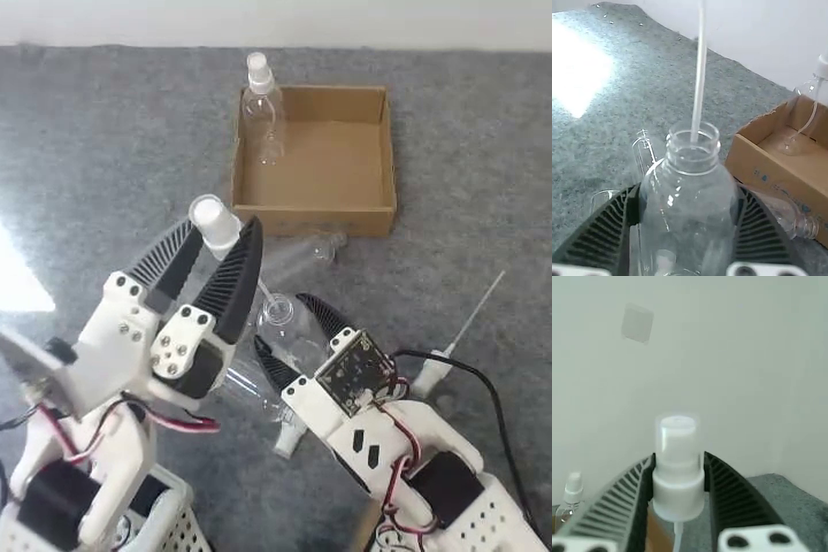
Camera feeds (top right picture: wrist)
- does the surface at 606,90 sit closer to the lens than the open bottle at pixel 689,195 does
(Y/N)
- N
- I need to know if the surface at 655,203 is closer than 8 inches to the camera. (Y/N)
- Y
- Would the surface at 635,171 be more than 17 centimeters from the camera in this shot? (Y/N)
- Y
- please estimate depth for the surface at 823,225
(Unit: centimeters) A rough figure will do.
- Roughly 24 centimeters
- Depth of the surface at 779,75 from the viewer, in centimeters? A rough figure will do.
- Roughly 50 centimeters
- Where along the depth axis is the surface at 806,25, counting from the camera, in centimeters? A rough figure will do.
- Roughly 43 centimeters
